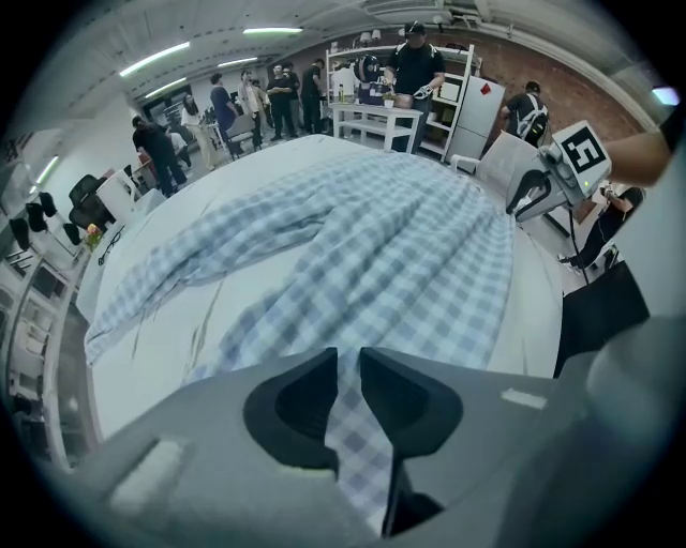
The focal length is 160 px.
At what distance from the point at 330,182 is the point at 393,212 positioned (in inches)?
4.04

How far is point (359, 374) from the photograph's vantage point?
0.10 meters

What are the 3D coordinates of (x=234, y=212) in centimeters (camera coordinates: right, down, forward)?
(-13.1, -6.6, 16.2)

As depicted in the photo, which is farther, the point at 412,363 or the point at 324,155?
the point at 324,155

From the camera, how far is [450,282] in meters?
0.14

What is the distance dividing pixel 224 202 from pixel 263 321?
0.23m

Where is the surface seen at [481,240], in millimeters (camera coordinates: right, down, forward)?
(174, -36, 171)

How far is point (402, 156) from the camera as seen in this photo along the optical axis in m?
0.28

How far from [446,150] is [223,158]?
167.54 inches

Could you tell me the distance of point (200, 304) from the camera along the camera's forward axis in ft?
0.41

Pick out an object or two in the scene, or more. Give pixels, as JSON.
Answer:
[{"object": "checked cloth", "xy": [353, 428]}]

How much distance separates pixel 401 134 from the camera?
1282mm

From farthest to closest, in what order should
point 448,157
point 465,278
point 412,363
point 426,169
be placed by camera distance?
point 448,157, point 426,169, point 465,278, point 412,363

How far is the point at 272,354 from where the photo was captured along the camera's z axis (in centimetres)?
9.6

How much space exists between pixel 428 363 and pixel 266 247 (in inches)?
6.48

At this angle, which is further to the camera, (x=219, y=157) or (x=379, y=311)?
(x=219, y=157)

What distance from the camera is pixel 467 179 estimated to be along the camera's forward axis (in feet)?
0.78

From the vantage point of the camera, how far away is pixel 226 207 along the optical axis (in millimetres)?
169
